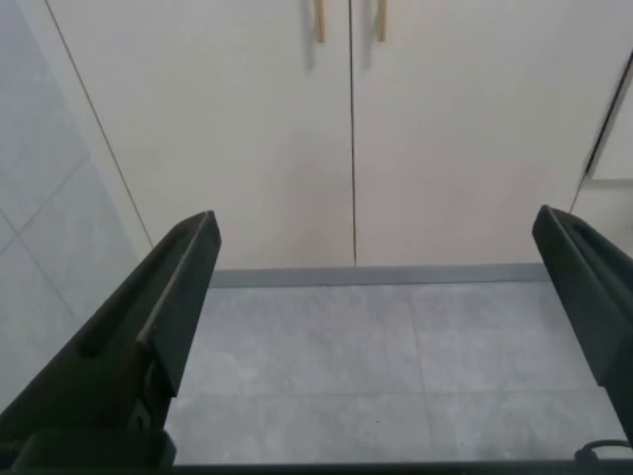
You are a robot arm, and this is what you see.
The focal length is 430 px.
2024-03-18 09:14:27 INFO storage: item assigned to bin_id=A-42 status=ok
Guess how far the surface at (592, 420) is from the lens. (Unit: millimetres) Reply in plain English. -> Depth: 735 mm.
How big is the depth gap between the surface at (78, 193) and the surface at (460, 40), in millimetres? Reply in plain English. -> I'd say 101 mm.
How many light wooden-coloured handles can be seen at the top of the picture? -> There are two handles.
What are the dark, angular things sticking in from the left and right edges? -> They are the fingers of a gripper.
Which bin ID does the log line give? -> The bin ID is A-42.
Ranking the cupboard doors at (343, 119) and the floor at (361, 370) by distance from the camera, which comes out farther? Reply in plain English. -> Probably the floor.
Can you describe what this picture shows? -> A dark gripper is open in front of closed white cupboard doors, above a grey tiled floor.
